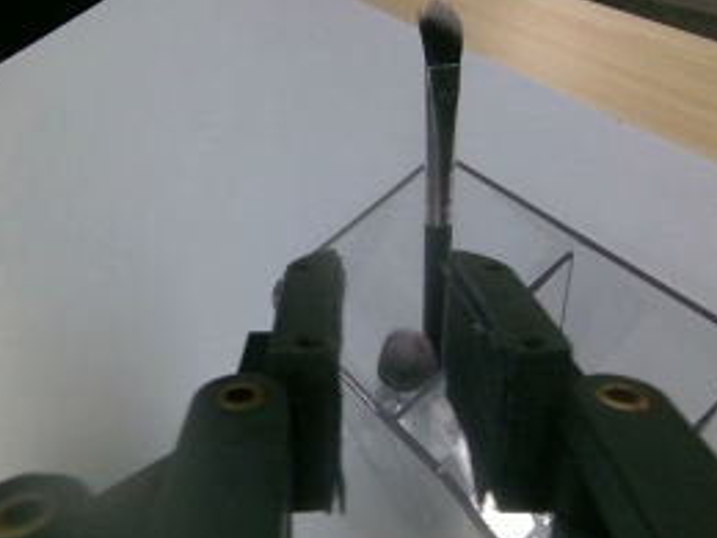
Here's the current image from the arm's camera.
I'm trying to figure out if the tall brush at pixel <434, 142> or point <677, 481> is closer to the camera. Which?
Options: the tall brush at pixel <434, 142> | point <677, 481>
-> point <677, 481>
Compare the depth of point <194, 20> and point <660, 142>; which is closer to the camera?
Options: point <194, 20> | point <660, 142>
-> point <660, 142>
Could you estimate how far point <677, 280> is from the camera?
Options: 23 centimetres | 14 centimetres | 9 centimetres
-> 23 centimetres
I need the actual distance from the tall brush at pixel <434, 142> to point <274, 431>, not the on-screen one.
Options: 10 centimetres | 20 centimetres
-> 10 centimetres
